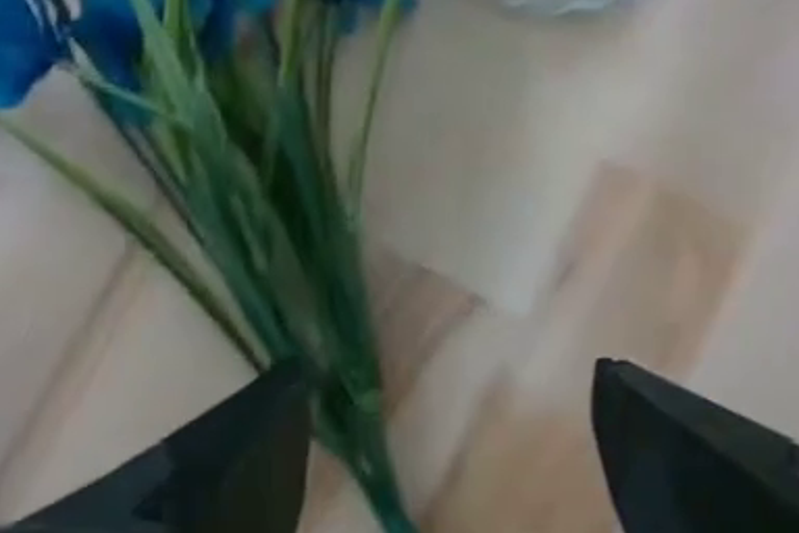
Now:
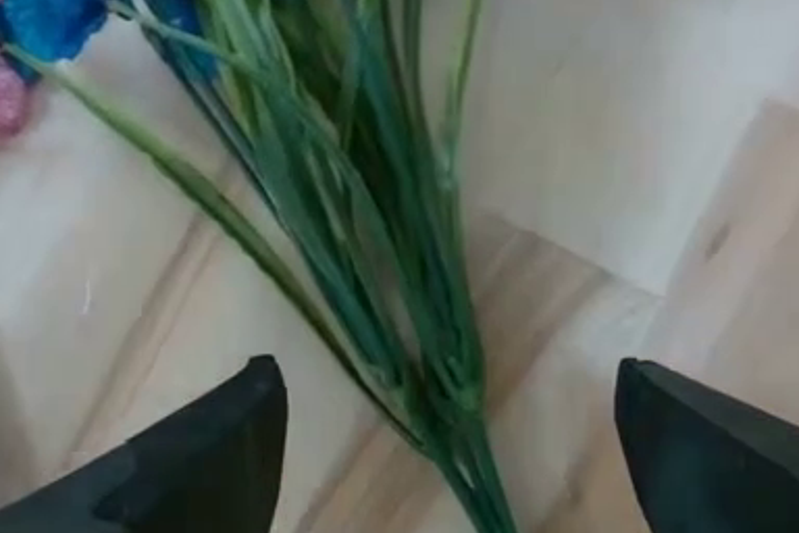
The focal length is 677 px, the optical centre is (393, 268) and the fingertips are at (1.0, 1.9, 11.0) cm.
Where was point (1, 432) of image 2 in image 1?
out of view
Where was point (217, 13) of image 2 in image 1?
[157, 77]
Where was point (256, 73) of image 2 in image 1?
[193, 131]
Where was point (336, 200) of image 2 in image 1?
[258, 238]
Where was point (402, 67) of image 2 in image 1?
[315, 129]
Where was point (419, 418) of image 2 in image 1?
[327, 421]
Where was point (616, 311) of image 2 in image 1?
[487, 329]
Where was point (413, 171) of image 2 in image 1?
[323, 215]
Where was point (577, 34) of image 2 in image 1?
[459, 104]
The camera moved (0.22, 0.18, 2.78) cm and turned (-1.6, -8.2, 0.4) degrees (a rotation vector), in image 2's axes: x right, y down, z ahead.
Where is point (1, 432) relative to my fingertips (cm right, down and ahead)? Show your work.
In image 1: out of view, so can't triangulate
Depth ≈ 15.9 cm
Right of the camera = (x - centre x) * depth / focal length = (1 - 393) * 15.9 / 677 = -9.2 cm
Down from the camera = (y - centre y) * depth / focal length = (432 - 268) * 15.9 / 677 = 3.9 cm
From the fingertips = (right, down, depth) - fingertips = (-9.2, 3.9, 15.9) - (1.0, 1.9, 11.0) = (-10.2, 2.0, 4.9) cm
Between the fingers? no
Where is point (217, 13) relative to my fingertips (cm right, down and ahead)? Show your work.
In image 1: (157, 77)
Lens distortion: small
Corrected for the turn = (157, 77) rotated by (1.6, 8.2, -0.4) degrees = (258, 65)
Shift in y = 65 - 13 = 52 px
Pixels from centre = 65 - 268 = -203 px
Depth = (focal length * move down - pixels from centre * move ahead) / shift = (677 * 0.18 - (-203) * 2.78) / 52 = (121.86 - (-564.34)) / 52 = 686.2 / 52 = 13.2 cm
Right of the camera = (x - centre x) * depth / focal length = (217 - 393) * 13.2 / 677 = -3.4 cm
Down from the camera = (y - centre y) * depth / focal length = (13 - 268) * 13.2 / 677 = -5.0 cm
From the fingertips = (right, down, depth) - fingertips = (-3.4, -5.0, 13.2) - (1.0, 1.9, 11.0) = (-4.4, -6.9, 2.2) cm
Between the fingers? no
